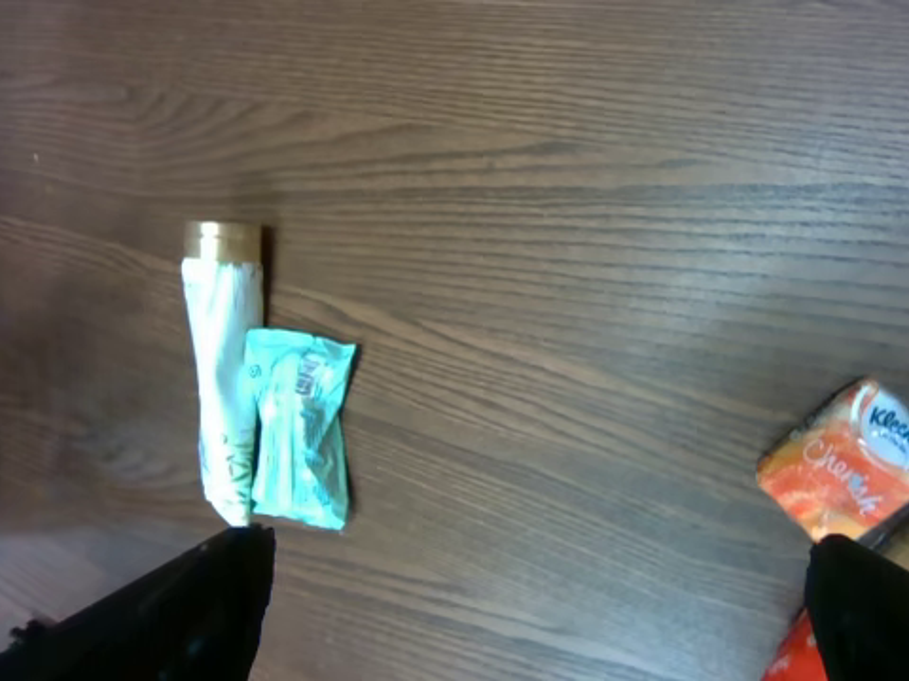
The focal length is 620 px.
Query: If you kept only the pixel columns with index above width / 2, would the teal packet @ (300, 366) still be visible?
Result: no
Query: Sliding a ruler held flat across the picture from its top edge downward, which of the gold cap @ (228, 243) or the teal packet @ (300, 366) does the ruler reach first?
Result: the gold cap
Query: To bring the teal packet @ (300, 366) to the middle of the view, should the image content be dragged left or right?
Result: right
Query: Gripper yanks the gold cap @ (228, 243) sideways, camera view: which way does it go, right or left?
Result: right
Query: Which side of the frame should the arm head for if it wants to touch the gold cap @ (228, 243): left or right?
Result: left
